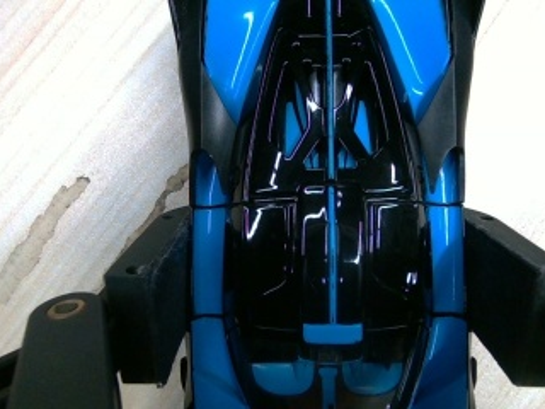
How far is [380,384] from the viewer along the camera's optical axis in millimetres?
73

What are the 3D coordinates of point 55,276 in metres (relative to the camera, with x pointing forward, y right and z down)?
(0.111, -0.064, 0.021)

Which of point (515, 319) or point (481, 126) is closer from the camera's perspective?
point (515, 319)

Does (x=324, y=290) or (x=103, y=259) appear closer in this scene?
(x=324, y=290)

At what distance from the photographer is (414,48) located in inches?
2.74

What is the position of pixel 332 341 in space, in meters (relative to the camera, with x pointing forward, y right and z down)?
(0.071, 0.012, 0.026)

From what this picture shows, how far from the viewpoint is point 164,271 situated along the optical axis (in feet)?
0.222

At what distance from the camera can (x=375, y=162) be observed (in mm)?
74

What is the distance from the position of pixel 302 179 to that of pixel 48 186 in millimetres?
81

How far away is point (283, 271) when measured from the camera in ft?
0.241

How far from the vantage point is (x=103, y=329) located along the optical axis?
5.8cm

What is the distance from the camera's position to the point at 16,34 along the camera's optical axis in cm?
11.4

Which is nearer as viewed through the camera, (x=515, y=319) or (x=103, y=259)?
(x=515, y=319)

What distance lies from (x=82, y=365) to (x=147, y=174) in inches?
2.65

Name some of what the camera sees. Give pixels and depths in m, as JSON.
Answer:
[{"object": "toy car", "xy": [329, 212], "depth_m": 0.072}, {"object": "pale stain", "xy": [38, 239], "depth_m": 0.111}]

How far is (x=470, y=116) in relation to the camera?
0.342 ft

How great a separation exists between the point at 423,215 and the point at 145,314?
0.181 ft

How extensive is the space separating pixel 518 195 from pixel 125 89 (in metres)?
0.119
